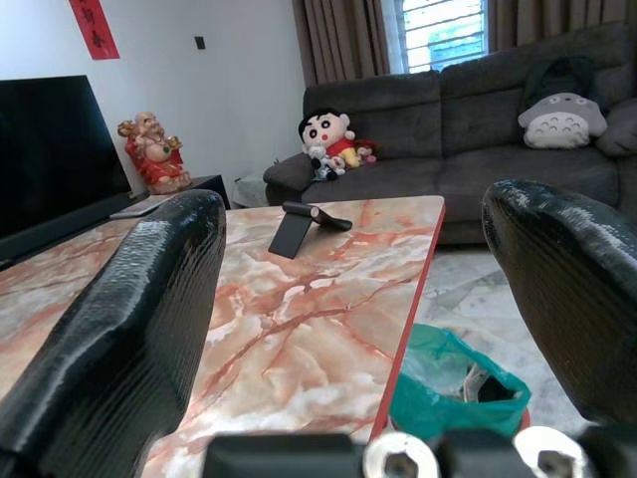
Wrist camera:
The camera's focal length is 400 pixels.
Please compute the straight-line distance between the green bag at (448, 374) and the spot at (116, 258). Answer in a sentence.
In the real scene, the green bag at (448, 374) and the spot at (116, 258) are separated by 36.9 inches, point to point.
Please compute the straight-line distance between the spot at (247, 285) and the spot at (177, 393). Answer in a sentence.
In the real scene, the spot at (247, 285) and the spot at (177, 393) are separated by 18.8 inches, point to point.
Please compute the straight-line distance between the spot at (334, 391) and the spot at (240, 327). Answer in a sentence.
In the real scene, the spot at (334, 391) and the spot at (240, 327) are separated by 6.2 inches, point to point.
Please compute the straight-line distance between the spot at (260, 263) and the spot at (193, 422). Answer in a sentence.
In the real scene, the spot at (260, 263) and the spot at (193, 422) are separated by 11.7 inches, point to point.
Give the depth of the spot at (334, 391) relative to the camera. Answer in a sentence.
The spot at (334, 391) appears at a camera distance of 12.8 inches.
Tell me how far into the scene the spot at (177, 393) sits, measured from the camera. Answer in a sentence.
Along the camera's viewing axis, the spot at (177, 393) is 2.8 inches out.
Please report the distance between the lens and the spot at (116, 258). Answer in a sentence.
Along the camera's viewing axis, the spot at (116, 258) is 2.5 inches out.
